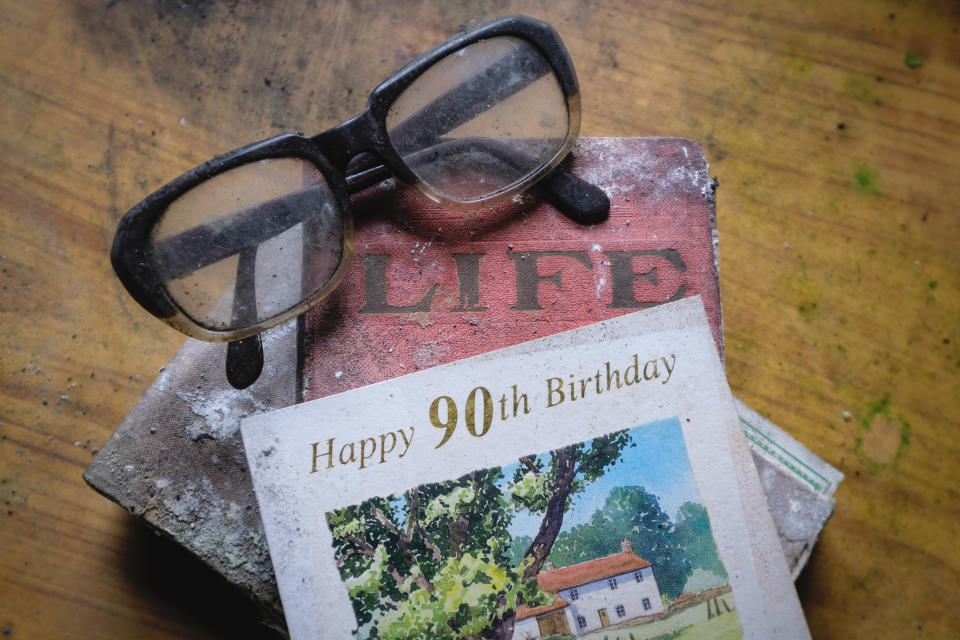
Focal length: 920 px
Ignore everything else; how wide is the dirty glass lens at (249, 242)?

~54 millimetres

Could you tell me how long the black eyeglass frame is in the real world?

~141 millimetres

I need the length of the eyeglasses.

~140 millimetres

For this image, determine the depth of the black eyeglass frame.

~260 millimetres

